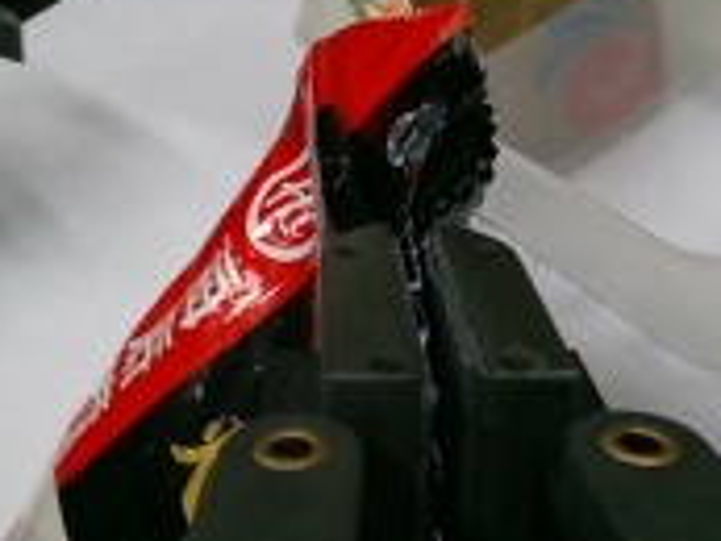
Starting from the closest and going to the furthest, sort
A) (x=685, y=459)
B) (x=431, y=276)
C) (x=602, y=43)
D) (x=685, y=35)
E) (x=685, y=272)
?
(x=685, y=459), (x=431, y=276), (x=685, y=272), (x=602, y=43), (x=685, y=35)

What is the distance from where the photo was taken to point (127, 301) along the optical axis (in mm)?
348

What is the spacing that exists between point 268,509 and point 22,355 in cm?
30.5

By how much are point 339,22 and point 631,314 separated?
0.548 feet

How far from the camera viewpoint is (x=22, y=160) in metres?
0.451

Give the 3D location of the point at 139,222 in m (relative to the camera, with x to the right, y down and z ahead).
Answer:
(-0.094, -0.021, 0.384)

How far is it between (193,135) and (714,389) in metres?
0.262

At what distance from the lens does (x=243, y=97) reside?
0.433 metres

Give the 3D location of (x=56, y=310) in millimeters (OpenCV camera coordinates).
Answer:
(-121, 16, 357)

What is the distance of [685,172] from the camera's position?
31.2 cm

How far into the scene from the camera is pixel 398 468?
0.078 meters

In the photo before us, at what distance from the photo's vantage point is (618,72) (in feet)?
1.027

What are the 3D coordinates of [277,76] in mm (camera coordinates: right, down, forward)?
(-41, -95, 439)

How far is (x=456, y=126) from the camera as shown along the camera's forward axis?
0.142m

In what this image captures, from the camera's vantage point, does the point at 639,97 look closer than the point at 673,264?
No

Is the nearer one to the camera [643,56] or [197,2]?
[643,56]

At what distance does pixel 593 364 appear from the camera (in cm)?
26.6

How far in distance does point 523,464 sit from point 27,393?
284 millimetres

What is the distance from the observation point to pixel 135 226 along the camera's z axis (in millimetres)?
383

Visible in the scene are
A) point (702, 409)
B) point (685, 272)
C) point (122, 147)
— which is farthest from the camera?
point (122, 147)

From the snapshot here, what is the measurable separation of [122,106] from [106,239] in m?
0.109

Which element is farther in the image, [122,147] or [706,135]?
[122,147]
